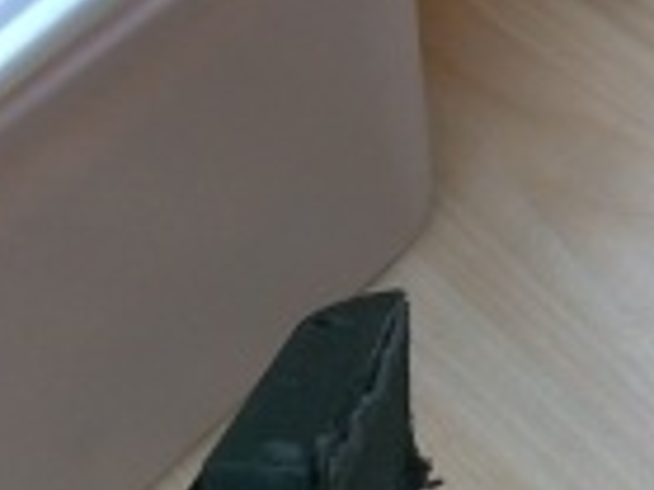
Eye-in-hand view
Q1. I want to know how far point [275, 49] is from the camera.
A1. 0.140 m

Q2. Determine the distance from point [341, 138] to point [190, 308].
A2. 0.038 m

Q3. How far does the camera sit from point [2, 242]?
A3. 0.130 m

